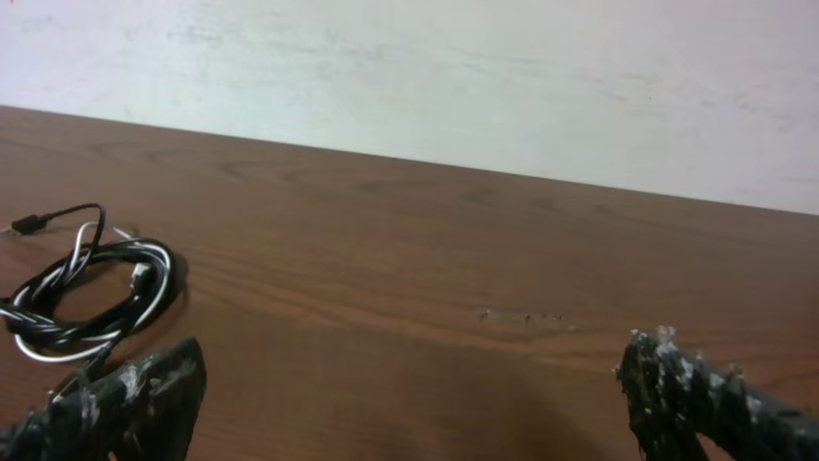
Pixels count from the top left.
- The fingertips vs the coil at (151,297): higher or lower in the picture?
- The fingertips are lower in the picture.
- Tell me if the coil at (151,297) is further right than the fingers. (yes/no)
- no
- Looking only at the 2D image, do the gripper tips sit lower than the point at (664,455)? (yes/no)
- No.
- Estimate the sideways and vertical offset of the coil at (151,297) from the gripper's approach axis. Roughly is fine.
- Move 20 centimetres to the left and 11 centimetres down.
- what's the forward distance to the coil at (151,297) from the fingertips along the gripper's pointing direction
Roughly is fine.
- That'd be 19 centimetres.
